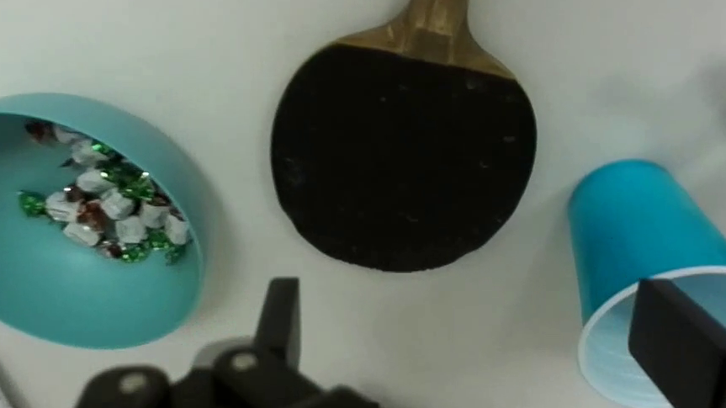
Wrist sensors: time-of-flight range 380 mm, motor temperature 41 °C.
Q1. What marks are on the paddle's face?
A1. It has a few small, faint pale specks and scuffs.

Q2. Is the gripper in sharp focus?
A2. No, the dark gripper parts at the bottom look blurry.

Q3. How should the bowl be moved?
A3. Keep it level so nothing spills.

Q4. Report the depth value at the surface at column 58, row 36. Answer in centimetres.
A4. 33.7 cm from the camera.

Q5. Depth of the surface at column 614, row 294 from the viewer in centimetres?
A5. Maybe 26.5 cm.

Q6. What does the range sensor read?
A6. 380 mm

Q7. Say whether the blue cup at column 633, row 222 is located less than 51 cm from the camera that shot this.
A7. Yes

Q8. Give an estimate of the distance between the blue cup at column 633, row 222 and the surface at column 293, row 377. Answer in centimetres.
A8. Somewhere around 23.8 cm.

